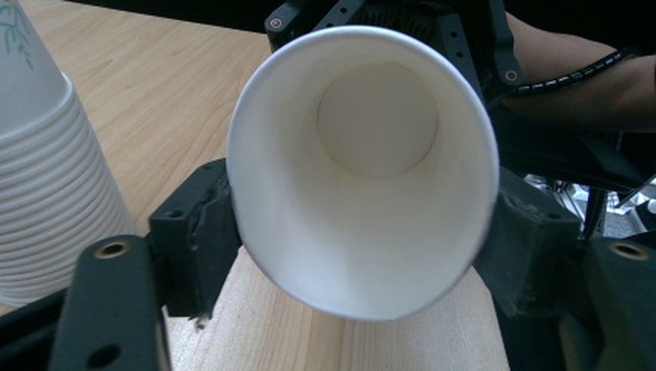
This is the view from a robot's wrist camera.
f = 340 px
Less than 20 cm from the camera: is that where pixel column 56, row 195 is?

Yes.

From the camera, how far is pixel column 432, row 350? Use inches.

7.1 in.

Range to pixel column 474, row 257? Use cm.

8.3 cm.

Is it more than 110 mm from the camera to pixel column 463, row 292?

Yes.

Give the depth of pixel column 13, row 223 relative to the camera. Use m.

0.136 m.

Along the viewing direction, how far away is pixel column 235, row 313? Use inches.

7.2 in.

